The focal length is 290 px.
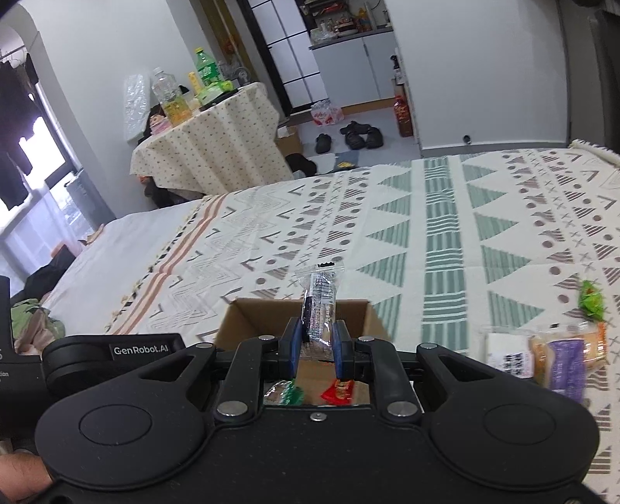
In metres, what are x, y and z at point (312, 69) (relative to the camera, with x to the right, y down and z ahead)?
(-0.055, -2.047, 2.745)

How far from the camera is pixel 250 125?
2.969 ft

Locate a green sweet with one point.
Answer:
(591, 300)

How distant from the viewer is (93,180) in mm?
1377

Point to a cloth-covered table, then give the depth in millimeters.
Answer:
(209,154), 870 millimeters

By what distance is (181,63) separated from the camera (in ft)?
4.39

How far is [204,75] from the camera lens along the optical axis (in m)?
0.89

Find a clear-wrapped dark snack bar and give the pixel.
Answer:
(320, 301)

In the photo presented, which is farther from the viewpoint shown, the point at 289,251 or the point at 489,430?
the point at 289,251

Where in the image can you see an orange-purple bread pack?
(565,352)

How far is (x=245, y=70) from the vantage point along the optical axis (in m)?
2.68

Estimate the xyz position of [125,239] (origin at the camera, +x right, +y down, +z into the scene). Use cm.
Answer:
(-69.9, -5.3, 88.7)

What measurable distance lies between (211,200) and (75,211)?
2.24 meters

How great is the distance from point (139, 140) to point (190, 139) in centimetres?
91.2

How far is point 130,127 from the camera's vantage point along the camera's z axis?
1391 millimetres

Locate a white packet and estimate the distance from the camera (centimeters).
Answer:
[503, 348], 22.9 centimeters

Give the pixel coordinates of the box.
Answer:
(248, 318)

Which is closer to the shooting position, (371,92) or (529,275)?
(529,275)

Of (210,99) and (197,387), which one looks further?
(210,99)

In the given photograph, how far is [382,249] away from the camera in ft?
1.43

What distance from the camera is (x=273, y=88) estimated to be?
3.00 meters

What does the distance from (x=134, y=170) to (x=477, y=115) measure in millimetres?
1648

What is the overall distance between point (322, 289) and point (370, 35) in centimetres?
270.3
